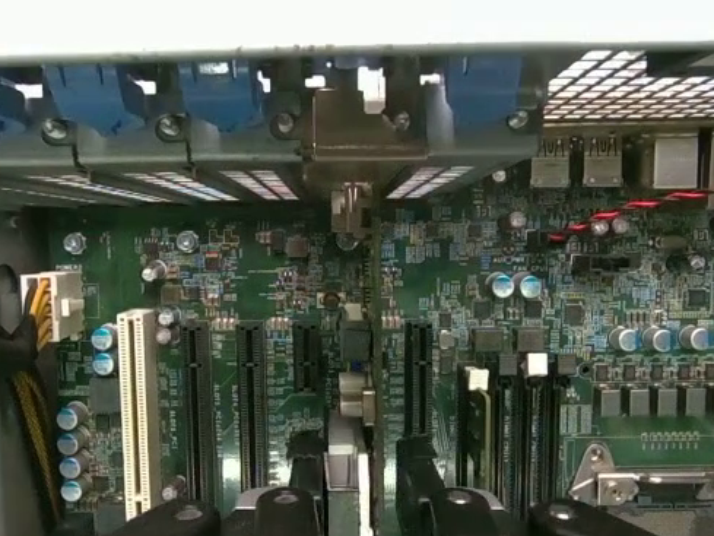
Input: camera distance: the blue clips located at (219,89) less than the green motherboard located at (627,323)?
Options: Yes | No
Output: Yes
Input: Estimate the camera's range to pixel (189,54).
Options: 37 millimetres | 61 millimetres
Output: 61 millimetres
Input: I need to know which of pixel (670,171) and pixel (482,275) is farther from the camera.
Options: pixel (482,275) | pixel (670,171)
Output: pixel (482,275)
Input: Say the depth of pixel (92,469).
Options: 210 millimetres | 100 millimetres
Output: 210 millimetres
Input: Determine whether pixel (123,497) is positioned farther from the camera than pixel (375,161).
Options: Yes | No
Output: Yes
